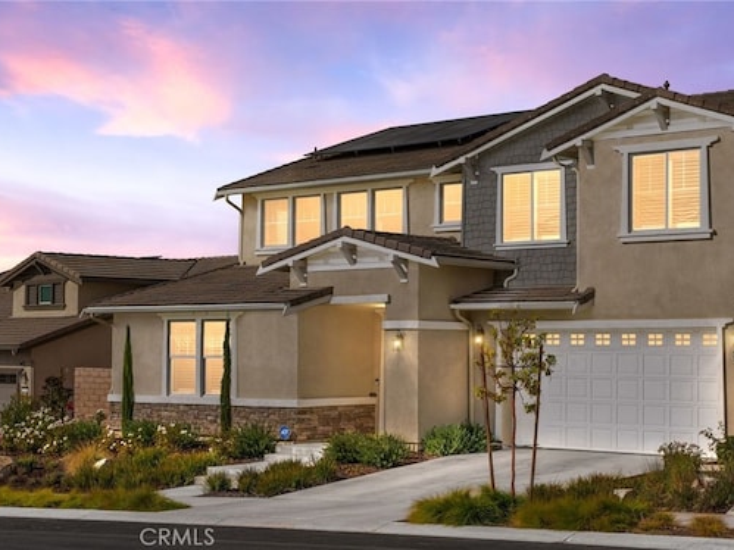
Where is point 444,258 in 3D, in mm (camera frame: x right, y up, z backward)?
(1624, 352, -26384)

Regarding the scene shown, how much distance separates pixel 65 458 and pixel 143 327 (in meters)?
5.42

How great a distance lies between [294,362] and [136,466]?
4392mm

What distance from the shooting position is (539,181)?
27726mm

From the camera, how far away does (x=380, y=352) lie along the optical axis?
29.3 meters

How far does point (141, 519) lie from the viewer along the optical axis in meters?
20.0

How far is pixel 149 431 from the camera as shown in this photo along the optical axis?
28.8 metres

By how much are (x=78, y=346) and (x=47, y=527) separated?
19.9 metres

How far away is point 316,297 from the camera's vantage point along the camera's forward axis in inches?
1103

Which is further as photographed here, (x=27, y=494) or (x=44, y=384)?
(x=44, y=384)

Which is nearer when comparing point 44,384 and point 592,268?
point 592,268

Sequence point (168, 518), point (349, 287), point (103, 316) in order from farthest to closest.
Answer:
point (103, 316) → point (349, 287) → point (168, 518)

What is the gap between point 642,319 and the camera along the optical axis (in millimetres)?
24934

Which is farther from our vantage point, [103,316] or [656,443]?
[103,316]

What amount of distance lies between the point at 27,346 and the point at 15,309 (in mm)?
4452

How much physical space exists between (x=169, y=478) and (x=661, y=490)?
9.92m

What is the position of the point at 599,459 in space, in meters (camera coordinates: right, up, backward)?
(4.48, -3.56, -24.37)

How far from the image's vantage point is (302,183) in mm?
33187

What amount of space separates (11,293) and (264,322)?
1887 centimetres

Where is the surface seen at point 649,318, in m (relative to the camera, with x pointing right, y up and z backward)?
(5.55, -0.85, -24.82)

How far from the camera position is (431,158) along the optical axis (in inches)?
1236

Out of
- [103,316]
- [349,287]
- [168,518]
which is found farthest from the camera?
[103,316]

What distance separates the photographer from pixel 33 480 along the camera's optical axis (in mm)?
25577
